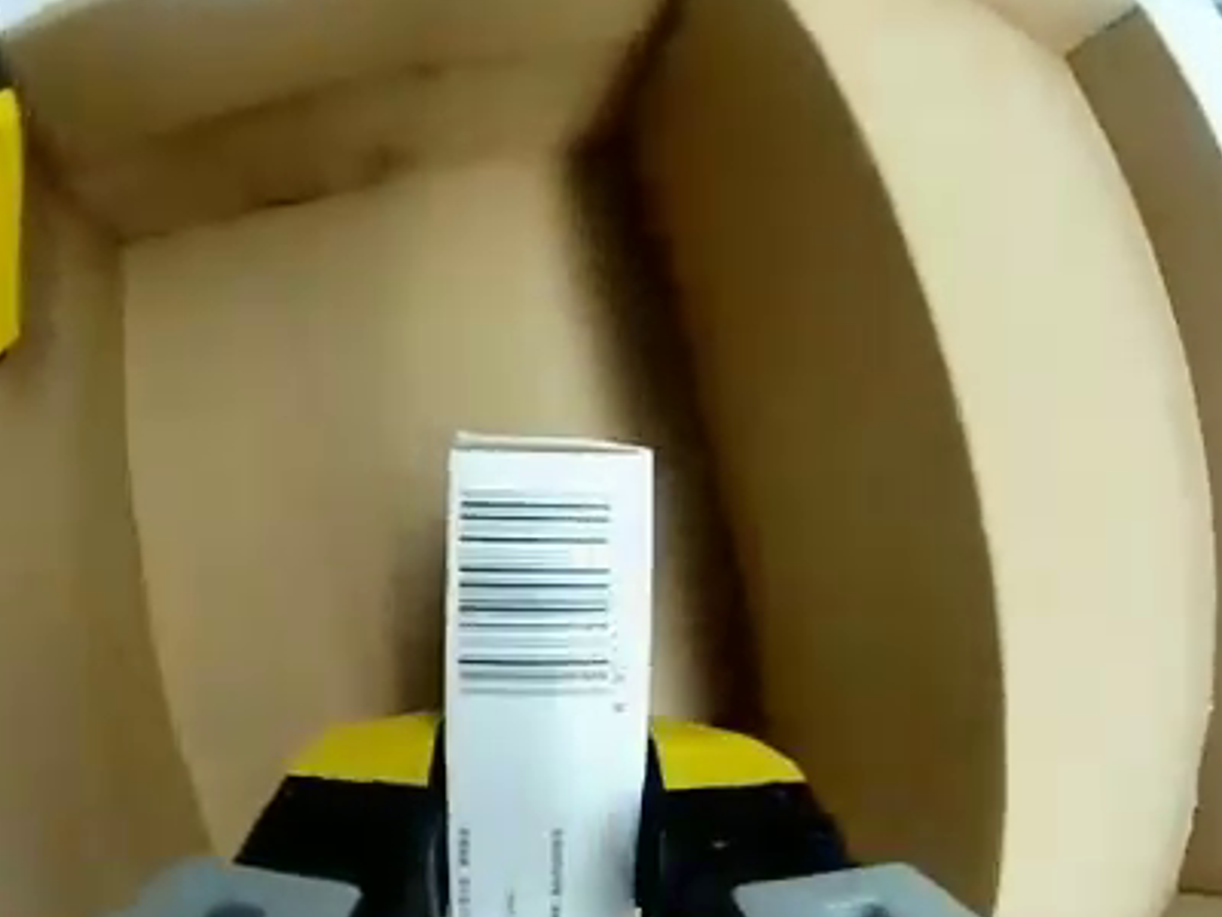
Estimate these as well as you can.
Prompt: The barcode at pixel 536,551 — how wide is it in reality?
Response: 2 cm

